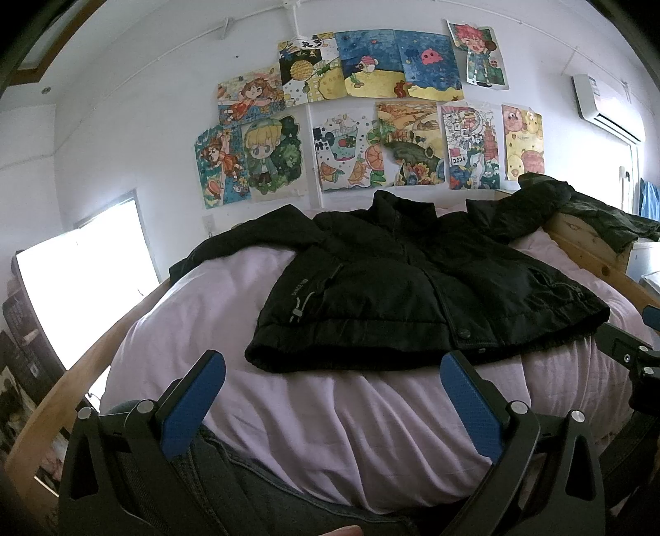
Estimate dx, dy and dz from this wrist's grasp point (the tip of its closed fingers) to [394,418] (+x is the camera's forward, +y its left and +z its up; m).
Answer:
(0.071, -0.056, -0.092)

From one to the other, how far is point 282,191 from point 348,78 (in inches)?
21.31

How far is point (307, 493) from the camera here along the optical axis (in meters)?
0.164

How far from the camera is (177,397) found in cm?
6.8

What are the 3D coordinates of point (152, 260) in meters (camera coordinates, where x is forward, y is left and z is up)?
(1.193, 1.034, 0.106)

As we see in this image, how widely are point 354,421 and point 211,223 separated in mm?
1106

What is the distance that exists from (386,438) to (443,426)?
5.6cm

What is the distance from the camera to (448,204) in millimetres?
949

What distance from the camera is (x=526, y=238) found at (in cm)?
53.7

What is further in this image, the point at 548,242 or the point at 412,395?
the point at 548,242

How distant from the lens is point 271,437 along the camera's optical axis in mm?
198

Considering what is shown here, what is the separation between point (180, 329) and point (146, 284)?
4.482 ft

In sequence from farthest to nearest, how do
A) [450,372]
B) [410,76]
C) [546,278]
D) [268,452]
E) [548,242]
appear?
[410,76] > [548,242] > [546,278] > [268,452] > [450,372]

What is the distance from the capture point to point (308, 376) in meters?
0.242

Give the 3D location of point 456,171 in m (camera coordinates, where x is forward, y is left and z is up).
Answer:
(0.886, -0.510, 0.443)

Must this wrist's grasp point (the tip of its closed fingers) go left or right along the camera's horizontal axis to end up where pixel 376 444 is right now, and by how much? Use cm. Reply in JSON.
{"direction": "right", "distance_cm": 3.9}

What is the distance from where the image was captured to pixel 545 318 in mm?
223

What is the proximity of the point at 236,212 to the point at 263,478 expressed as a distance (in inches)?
41.69

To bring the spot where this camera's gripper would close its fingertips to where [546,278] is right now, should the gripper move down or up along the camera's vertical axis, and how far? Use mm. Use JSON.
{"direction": "up", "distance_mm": 35}

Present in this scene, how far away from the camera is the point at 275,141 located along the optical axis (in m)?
0.888

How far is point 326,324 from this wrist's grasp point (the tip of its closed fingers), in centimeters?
11.4

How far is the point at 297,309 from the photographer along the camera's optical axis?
27.1 centimetres

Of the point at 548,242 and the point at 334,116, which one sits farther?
the point at 334,116

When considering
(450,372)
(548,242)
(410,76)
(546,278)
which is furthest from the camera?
(410,76)

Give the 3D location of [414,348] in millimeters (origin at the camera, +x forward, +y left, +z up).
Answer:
(223, -77, -65)

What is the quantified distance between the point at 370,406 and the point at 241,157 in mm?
1032

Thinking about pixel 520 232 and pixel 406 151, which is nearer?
pixel 520 232
